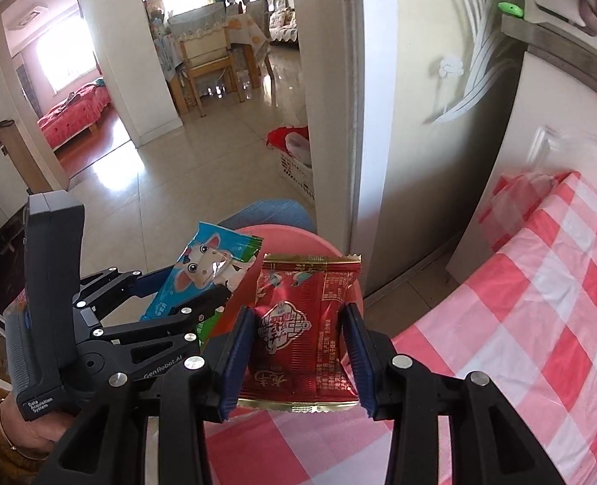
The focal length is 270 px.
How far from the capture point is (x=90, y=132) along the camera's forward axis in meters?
2.48

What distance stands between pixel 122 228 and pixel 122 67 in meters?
1.28

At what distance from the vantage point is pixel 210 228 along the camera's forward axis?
0.24 metres

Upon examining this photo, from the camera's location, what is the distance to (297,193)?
1143mm

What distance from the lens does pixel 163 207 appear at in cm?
123.0

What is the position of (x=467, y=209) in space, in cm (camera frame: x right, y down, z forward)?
(54.9, -10.7, 73.5)

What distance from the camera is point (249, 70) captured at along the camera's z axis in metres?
2.08

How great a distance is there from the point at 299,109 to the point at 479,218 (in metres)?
1.58

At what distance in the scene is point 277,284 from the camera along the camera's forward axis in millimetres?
126

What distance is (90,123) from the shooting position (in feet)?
7.74

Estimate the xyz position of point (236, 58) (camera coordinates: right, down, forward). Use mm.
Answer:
(-546, -1613, 1883)

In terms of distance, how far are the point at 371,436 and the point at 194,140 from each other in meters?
1.90

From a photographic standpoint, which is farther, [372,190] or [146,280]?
[372,190]

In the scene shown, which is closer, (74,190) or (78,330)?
(78,330)

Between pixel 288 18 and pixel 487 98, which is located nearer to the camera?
pixel 487 98

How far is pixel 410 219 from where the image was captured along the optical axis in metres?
0.58

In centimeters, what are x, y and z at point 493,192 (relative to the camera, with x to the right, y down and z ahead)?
(40.8, -10.5, 44.1)

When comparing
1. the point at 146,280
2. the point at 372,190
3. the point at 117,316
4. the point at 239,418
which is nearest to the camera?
the point at 239,418

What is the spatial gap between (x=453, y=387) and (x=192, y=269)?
21.0cm

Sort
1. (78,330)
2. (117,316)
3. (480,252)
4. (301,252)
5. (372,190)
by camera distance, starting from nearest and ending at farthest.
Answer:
1. (78,330)
2. (301,252)
3. (372,190)
4. (480,252)
5. (117,316)

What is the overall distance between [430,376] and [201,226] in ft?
0.77

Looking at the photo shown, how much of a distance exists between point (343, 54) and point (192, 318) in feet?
1.01

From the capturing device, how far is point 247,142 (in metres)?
1.52
